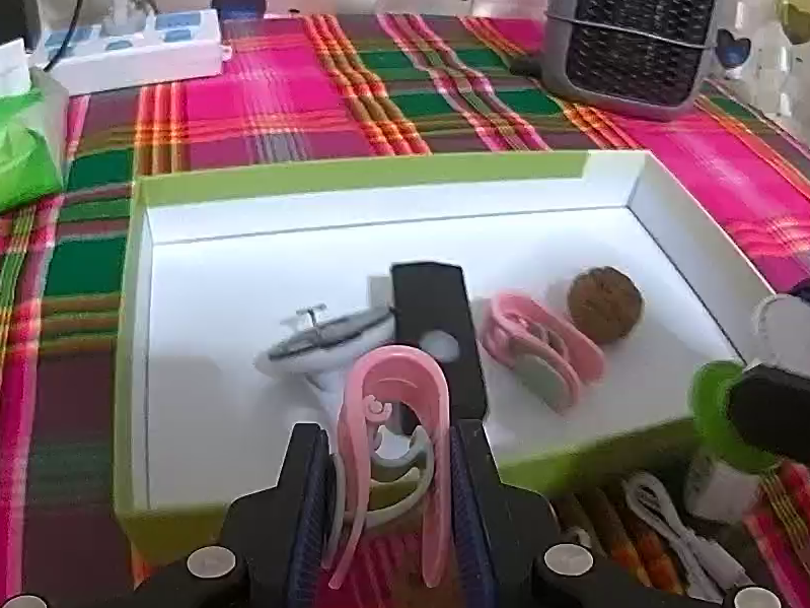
A ruler laid along the pink clip at x=523, y=336 would read about 5 centimeters.
From where the picture was taken, the pink clip at x=523, y=336 is about 22 centimeters away.
